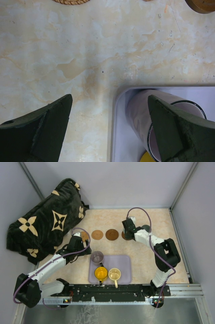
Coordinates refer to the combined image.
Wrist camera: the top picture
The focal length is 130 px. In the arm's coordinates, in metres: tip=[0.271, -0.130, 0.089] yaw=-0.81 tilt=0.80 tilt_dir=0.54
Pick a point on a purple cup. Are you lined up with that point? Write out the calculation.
Purple cup: pixel (140, 114)
Where the gripper would land if lowered vertically: (100, 88)
Gap right in the image ≈ 0.049 m
Gap up in the image ≈ -0.031 m
Image right, in the arm's axes = (cos(yaw), sin(yaw)) = (cos(-0.81), sin(-0.81)) = (0.689, -0.724)
Image up, in the arm's axes = (-sin(yaw), cos(yaw)) = (0.724, 0.689)
Move = gap right × image right + gap up × image up = 0.049 × (0.689, -0.724) + (-0.031) × (0.724, 0.689) = (0.011, -0.057) m
New position = tip + move = (0.271, -0.130) + (0.011, -0.057) = (0.282, -0.187) m
Distance to move = √(0.011² + (-0.057)²) = 0.058 m
Lined up (within 0.02 m)? 0.058 ≥ 0.02, so no
